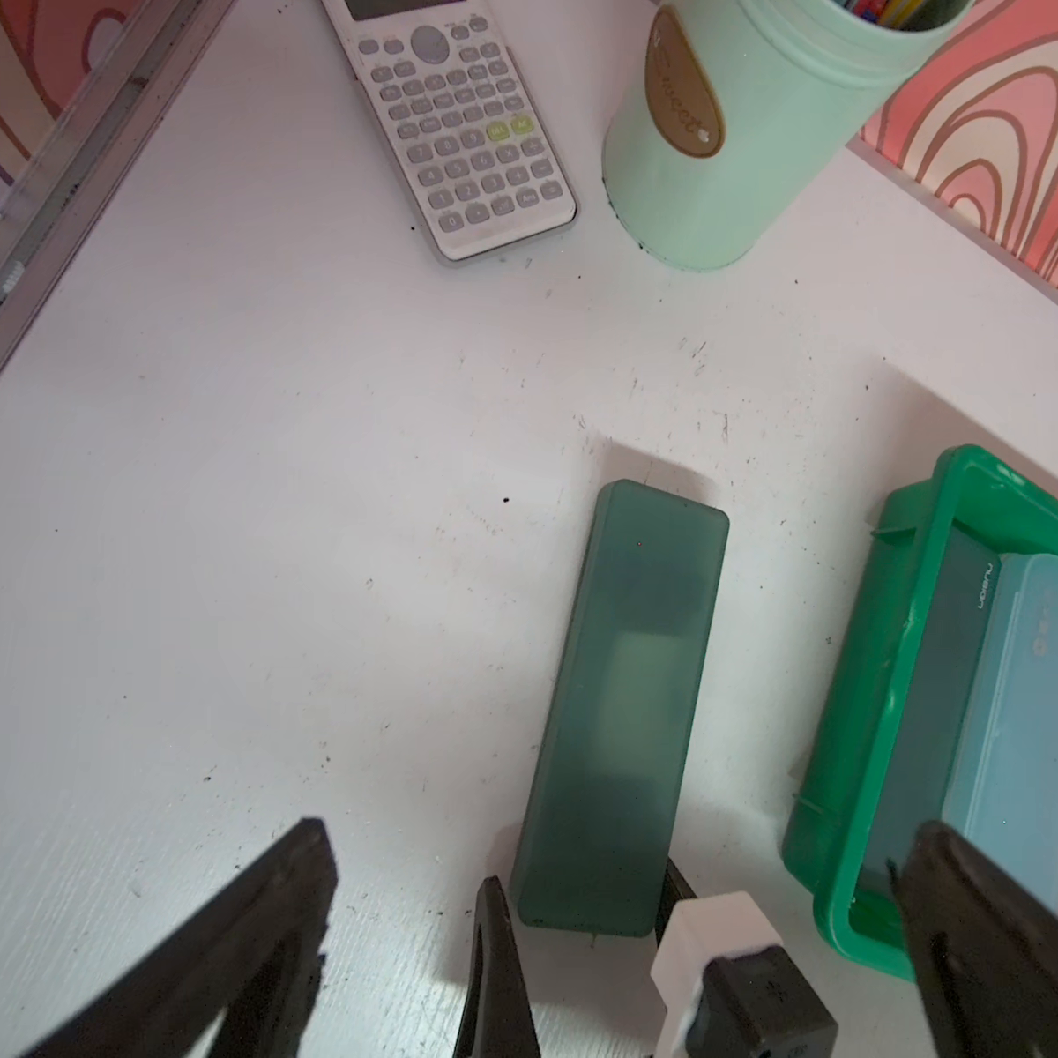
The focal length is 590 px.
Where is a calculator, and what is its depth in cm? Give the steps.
Pixel: (428, 53)
Edge pixels: (385, 140), (521, 78)
Apparent size = √((521 - 385)² + (140 - 78)²) = 149 px
True size ≈ 7.9 cm
Depth = focal length × true size / apparent size = 590 × 7.9 / 149 = 31.3 cm
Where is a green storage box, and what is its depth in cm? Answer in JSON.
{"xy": [979, 497], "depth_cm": 34.0}
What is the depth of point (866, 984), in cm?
33.7
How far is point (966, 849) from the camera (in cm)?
8.3
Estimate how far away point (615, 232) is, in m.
0.34
